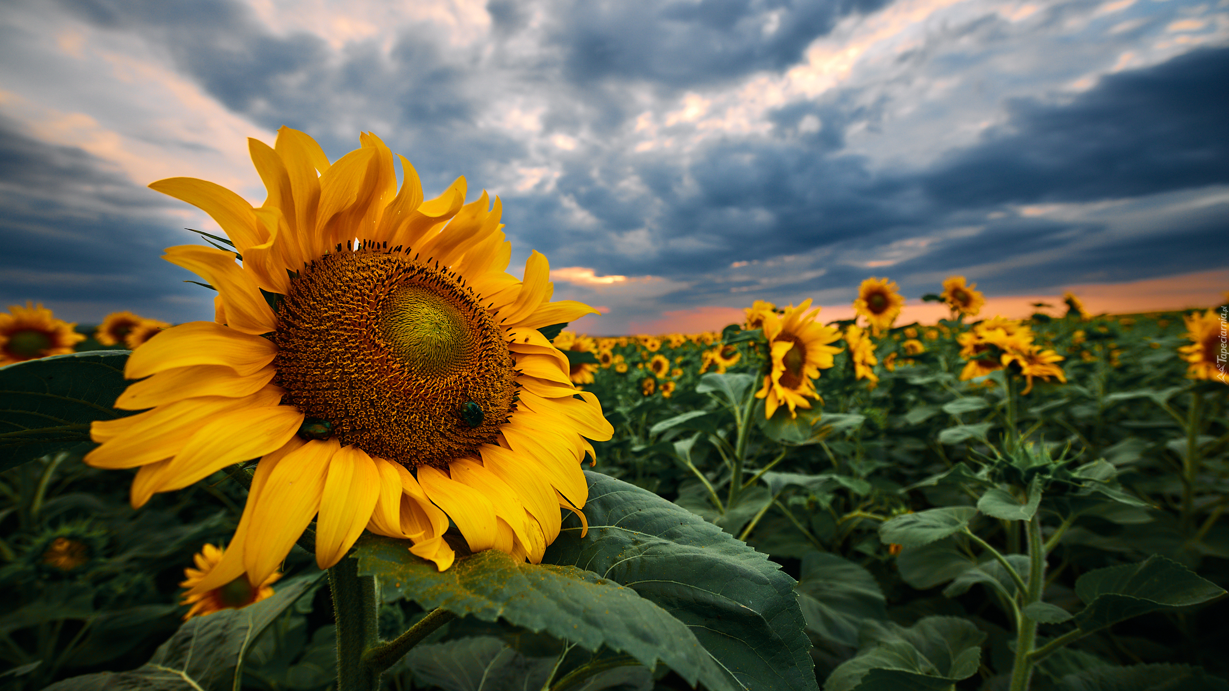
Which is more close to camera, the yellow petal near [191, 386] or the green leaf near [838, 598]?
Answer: The yellow petal.
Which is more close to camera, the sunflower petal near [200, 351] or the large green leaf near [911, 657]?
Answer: The sunflower petal.
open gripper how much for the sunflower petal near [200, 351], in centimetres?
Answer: 2.1 cm.
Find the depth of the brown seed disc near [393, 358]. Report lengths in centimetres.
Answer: 34.2 cm.
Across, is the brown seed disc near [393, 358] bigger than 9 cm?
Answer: Yes.
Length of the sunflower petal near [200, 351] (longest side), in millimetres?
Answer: 71 mm.
